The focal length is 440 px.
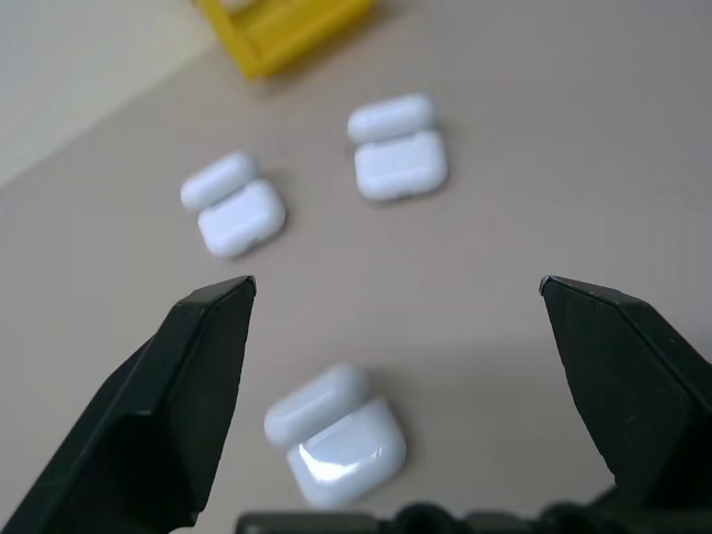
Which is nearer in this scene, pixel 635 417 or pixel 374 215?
pixel 635 417

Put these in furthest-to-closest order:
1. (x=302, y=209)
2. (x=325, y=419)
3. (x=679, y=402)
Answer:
(x=302, y=209) → (x=325, y=419) → (x=679, y=402)

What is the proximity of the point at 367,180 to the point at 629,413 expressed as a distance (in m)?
0.181

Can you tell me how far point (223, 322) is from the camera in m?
0.078

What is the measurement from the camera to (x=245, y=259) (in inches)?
9.90

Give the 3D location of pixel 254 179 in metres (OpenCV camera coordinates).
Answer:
(-0.058, -0.051, 0.249)

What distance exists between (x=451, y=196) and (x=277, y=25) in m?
0.152

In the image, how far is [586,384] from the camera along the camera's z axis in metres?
0.083

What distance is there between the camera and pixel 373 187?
231mm

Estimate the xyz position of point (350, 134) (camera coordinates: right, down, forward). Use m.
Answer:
(-0.003, -0.073, 0.237)

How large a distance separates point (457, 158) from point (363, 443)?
0.157m

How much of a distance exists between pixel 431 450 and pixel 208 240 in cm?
15.7

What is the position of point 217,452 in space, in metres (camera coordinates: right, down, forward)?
(-0.024, 0.032, 0.075)

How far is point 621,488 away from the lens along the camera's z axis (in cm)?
7.1

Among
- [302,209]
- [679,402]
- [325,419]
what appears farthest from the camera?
[302,209]

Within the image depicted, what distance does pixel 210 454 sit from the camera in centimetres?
7.2

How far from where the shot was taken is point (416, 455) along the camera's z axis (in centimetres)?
18.7

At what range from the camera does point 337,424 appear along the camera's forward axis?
0.616 ft

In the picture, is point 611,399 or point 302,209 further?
point 302,209

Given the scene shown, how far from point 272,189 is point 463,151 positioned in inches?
4.33

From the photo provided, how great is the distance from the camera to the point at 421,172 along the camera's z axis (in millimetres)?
226

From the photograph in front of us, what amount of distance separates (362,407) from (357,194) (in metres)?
0.119

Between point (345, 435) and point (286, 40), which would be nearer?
point (345, 435)
